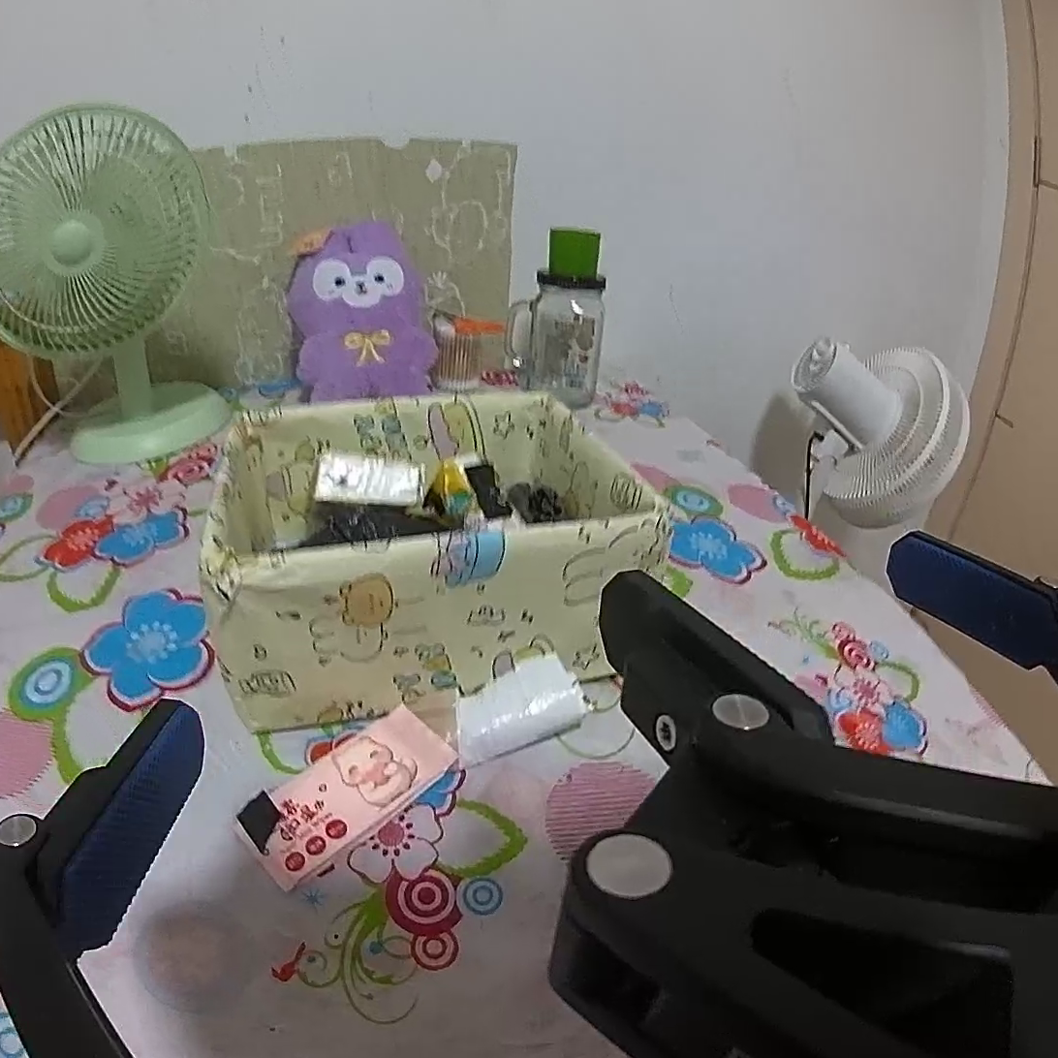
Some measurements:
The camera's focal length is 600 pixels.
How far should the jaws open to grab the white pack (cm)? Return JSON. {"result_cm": 3.4}
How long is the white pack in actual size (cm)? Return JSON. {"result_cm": 5.7}
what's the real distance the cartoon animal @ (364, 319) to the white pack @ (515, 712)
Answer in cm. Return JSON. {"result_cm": 42.2}
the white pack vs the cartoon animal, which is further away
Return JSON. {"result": "cartoon animal"}
